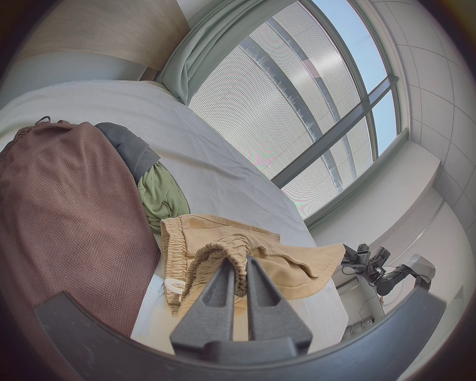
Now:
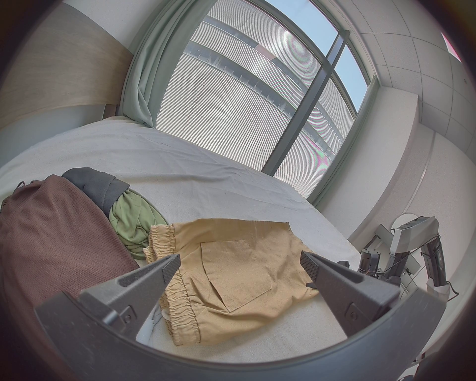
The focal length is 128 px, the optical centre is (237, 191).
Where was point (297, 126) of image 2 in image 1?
[319, 151]
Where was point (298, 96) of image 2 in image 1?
[328, 121]
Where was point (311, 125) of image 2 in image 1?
[331, 153]
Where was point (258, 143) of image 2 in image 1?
[277, 154]
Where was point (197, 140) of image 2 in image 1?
[222, 131]
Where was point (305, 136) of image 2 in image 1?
[322, 161]
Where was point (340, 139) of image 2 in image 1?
[354, 175]
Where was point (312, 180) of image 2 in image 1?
[314, 204]
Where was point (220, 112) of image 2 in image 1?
[253, 112]
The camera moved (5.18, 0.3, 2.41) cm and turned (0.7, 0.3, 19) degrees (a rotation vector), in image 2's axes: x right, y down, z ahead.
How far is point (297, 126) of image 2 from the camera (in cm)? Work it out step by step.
In image 1: (319, 151)
Lens distortion: too large to triangulate
Estimated depth ≈ 124.7 cm
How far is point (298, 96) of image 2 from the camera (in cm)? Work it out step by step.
In image 1: (328, 121)
Lens distortion: too large to triangulate
Estimated depth ≈ 114.7 cm
